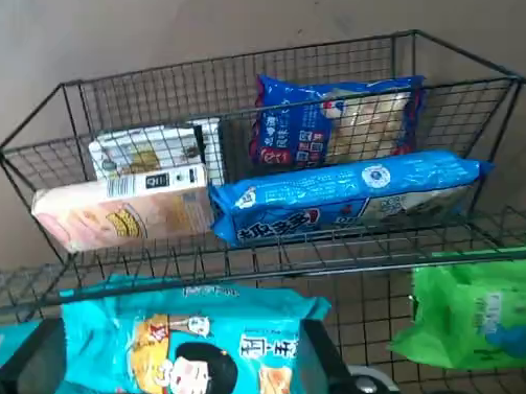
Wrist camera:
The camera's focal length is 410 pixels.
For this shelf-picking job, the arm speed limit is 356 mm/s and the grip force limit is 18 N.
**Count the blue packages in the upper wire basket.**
Two blue packages.

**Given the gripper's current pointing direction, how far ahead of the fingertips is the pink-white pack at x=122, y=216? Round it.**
8 inches

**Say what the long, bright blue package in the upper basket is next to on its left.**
The long blue package is next to a pale pink pack with a barcode.

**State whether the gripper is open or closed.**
It is open.

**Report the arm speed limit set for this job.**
The arm speed limit is 356 mm/s.

